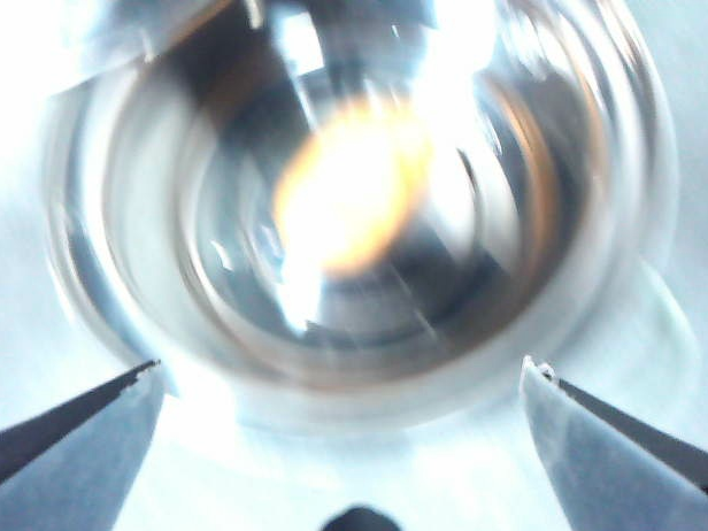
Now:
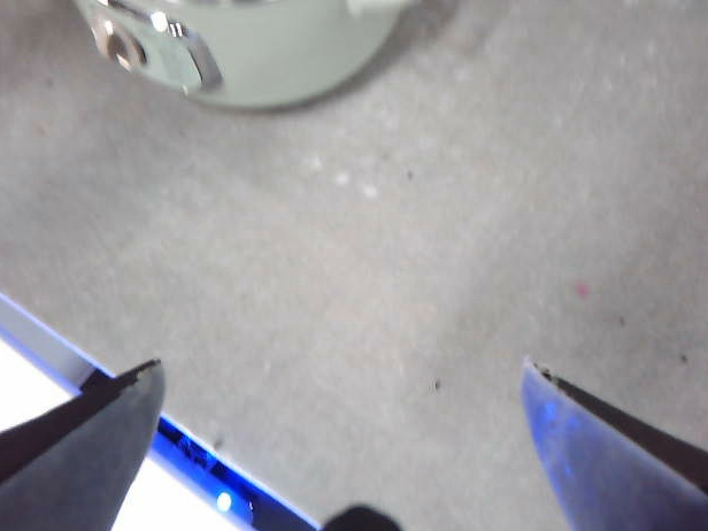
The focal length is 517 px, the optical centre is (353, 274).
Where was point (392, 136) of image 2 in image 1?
hidden
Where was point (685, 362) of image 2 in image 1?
out of view
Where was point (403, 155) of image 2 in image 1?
hidden
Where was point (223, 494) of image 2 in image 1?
on the gripper
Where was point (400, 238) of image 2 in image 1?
out of view
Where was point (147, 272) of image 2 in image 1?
out of view
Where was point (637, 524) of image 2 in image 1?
on the gripper
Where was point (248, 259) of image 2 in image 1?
out of view
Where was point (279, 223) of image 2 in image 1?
out of view
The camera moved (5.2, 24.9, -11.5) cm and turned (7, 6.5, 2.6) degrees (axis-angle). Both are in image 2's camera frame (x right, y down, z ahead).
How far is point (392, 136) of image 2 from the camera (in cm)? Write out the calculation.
In image 1: hidden, so can't triangulate
Estimated depth ≈ 42.4 cm
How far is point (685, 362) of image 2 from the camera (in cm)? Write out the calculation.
In image 1: out of view, so can't triangulate
Estimated depth ≈ 39.2 cm
